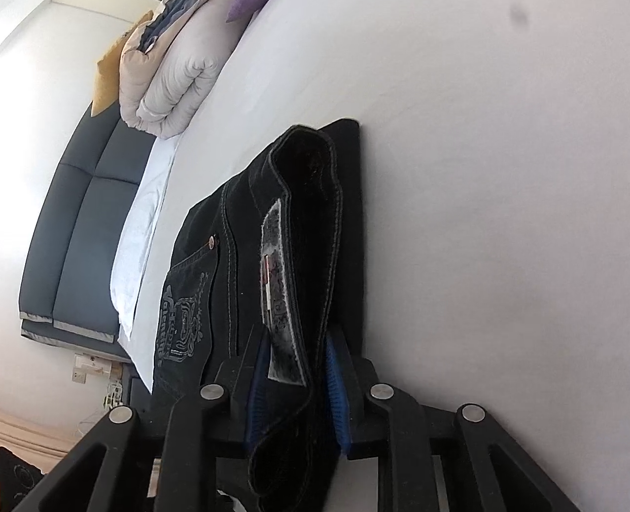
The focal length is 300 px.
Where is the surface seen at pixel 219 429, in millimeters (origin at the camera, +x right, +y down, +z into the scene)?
(-23, 44, 65)

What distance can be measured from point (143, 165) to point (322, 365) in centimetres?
185.3

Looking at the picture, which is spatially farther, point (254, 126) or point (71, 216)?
point (71, 216)

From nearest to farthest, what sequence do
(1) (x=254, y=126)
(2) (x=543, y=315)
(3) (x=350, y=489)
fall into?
(2) (x=543, y=315) < (3) (x=350, y=489) < (1) (x=254, y=126)

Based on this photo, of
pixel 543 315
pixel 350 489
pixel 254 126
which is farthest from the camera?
pixel 254 126

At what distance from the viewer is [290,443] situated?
0.103 metres

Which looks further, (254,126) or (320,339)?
(254,126)

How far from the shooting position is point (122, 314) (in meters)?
1.010

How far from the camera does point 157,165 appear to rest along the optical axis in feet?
4.204

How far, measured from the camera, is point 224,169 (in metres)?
0.377

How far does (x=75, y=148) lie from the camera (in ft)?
4.384

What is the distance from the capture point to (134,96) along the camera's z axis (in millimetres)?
931

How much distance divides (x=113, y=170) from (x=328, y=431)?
6.173ft

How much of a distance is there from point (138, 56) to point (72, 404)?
1.775 meters

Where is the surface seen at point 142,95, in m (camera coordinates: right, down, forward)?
(-0.668, -0.631, 0.940)

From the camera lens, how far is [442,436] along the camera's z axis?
0.065 m

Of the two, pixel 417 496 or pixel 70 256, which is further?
pixel 70 256

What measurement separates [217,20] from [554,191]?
1.154 m

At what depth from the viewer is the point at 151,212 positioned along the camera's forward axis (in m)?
1.143

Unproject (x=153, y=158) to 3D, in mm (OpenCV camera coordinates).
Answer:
(-801, -489, 1324)

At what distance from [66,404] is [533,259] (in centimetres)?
200.9

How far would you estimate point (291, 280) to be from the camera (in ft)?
0.366

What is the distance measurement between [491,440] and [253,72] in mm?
521
